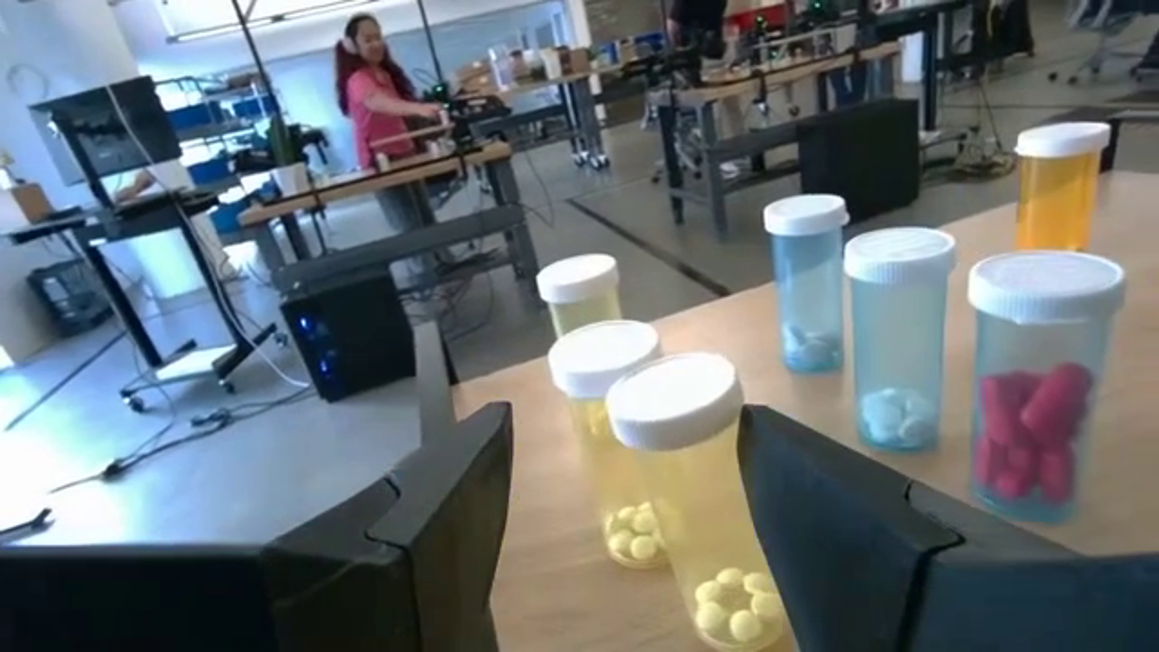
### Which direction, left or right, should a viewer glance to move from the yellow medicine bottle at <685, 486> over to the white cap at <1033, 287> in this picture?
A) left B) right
B

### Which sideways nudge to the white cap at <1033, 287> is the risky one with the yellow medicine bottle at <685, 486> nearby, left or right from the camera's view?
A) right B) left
B

